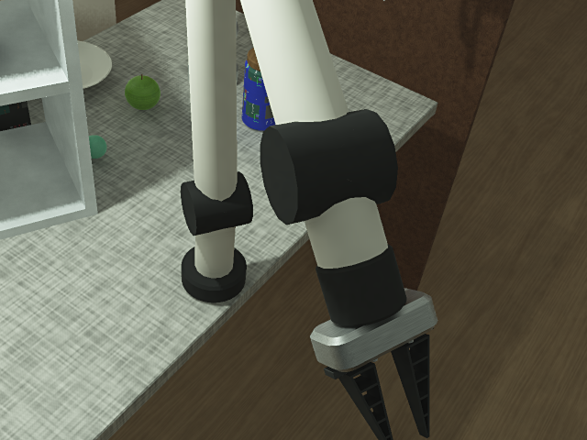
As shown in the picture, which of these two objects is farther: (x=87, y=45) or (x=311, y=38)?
(x=87, y=45)

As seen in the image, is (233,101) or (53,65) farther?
(53,65)

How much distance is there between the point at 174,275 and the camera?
43.46 inches

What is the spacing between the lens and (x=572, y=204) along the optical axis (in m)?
2.627

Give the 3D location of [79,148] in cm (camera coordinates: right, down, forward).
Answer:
(-30.8, -10.2, 107.5)

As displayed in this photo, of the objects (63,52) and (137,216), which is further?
(137,216)

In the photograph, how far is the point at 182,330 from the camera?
1035 millimetres

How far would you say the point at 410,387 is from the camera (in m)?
0.590

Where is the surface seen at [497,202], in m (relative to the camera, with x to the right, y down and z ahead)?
(0.709, -0.062, 2.598)

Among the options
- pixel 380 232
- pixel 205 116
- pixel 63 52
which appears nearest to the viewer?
pixel 380 232

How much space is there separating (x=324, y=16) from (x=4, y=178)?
0.969 meters

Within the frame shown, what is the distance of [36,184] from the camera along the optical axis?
118.5cm

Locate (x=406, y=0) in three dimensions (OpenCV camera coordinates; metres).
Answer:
(0.258, -0.501, 1.704)

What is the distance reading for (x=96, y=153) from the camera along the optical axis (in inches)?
49.08

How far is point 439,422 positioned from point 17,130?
128.5 cm

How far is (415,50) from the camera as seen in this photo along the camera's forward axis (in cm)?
176.4

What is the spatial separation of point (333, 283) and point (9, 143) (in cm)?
88.3

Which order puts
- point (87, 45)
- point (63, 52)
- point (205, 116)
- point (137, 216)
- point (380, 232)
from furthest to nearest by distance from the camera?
point (87, 45), point (137, 216), point (63, 52), point (205, 116), point (380, 232)

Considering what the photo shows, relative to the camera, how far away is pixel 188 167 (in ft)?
4.191

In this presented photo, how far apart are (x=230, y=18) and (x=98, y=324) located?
1.516 ft

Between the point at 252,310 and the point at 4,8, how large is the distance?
1236 mm

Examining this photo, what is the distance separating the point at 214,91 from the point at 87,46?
0.702m

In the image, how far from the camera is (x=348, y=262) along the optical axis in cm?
53.6
